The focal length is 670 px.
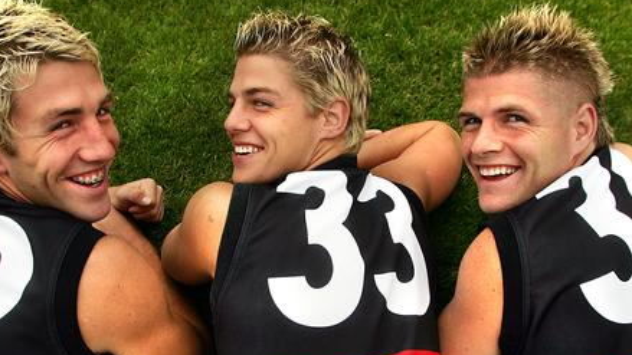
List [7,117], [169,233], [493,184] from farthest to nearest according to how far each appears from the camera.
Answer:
[169,233] → [493,184] → [7,117]

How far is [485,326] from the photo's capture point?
2.27 m

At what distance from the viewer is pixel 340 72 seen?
2.74m

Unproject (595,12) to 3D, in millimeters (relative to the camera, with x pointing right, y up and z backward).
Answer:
(1620, 960, -3981)

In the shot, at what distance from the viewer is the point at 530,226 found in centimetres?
224

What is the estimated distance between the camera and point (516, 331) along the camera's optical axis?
7.17 feet

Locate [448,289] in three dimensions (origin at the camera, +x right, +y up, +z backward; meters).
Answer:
(0.64, -0.54, -3.23)

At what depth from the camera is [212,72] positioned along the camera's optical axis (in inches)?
149

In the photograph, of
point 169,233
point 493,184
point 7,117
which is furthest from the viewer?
point 169,233

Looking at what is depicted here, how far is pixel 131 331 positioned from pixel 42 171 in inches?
24.8

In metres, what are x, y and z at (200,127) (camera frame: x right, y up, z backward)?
(-0.62, 0.27, -3.61)

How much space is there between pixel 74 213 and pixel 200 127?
1.30 meters

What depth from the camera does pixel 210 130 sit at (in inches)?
142

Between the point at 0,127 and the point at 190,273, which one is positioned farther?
the point at 190,273

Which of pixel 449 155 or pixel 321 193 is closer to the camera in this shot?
pixel 321 193

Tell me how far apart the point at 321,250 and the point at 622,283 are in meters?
0.96

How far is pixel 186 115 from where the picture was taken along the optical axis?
3.65 meters

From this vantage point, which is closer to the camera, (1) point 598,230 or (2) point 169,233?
(1) point 598,230

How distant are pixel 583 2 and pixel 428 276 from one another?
240 centimetres

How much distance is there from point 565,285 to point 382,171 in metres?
1.10

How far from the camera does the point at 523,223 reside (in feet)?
7.40

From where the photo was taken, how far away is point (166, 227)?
336 cm

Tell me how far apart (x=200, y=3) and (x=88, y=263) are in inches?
91.9
